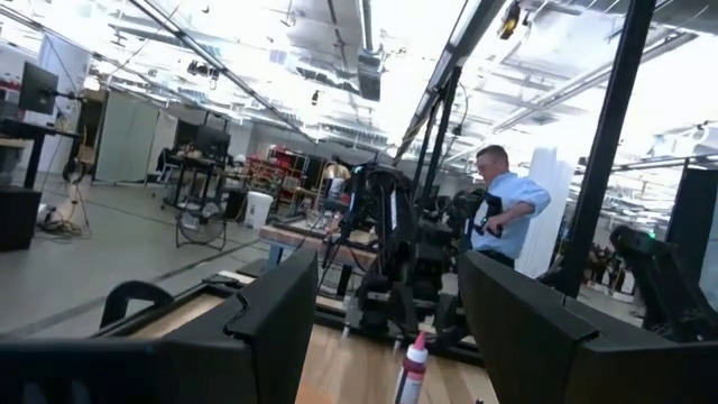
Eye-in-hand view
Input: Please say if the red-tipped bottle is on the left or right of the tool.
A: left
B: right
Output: B: right
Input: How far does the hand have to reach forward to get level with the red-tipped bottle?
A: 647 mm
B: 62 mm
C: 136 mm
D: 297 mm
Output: D: 297 mm
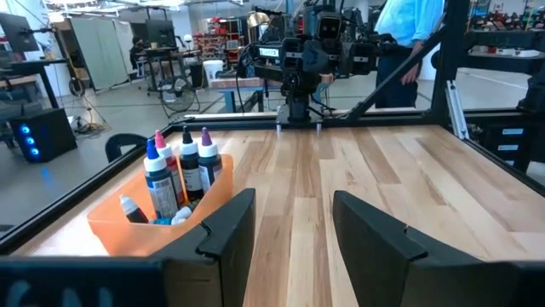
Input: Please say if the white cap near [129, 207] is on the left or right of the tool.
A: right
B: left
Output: B: left
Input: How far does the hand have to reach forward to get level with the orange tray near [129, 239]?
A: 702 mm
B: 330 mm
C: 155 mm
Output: C: 155 mm
